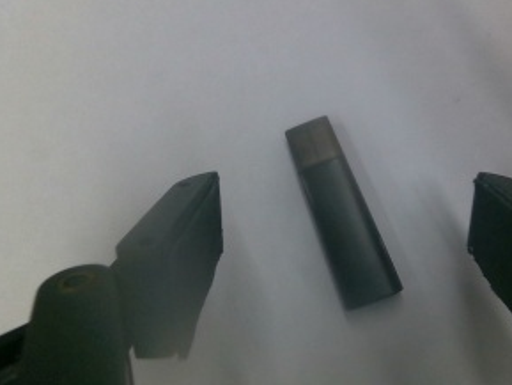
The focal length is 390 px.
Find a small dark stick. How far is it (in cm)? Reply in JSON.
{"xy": [341, 208], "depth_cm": 12.1}
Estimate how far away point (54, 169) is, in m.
0.15
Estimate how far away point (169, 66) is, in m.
0.15
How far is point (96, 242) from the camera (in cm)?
13.8
